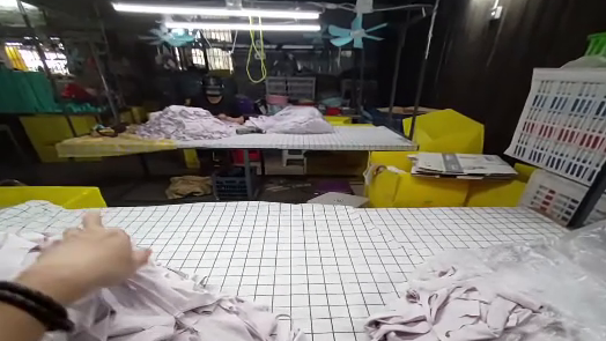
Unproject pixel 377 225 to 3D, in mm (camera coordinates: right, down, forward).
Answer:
(233, 224, 1126)

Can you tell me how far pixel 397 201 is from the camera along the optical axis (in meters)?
1.944

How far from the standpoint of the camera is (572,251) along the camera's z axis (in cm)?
65.4

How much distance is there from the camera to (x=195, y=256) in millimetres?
906

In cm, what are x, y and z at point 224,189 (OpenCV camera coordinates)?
(-66.1, 23.2, 321.0)

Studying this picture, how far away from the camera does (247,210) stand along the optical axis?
126.4cm

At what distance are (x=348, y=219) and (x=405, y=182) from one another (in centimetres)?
86.2

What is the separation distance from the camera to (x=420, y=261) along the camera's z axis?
0.859 m

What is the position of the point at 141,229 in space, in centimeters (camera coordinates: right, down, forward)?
(-48.0, 23.2, 107.9)

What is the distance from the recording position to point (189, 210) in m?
1.255

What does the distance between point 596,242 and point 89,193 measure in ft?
5.572

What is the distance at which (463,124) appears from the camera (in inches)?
97.02

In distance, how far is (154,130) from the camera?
2.915 metres

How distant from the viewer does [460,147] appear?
7.795 ft
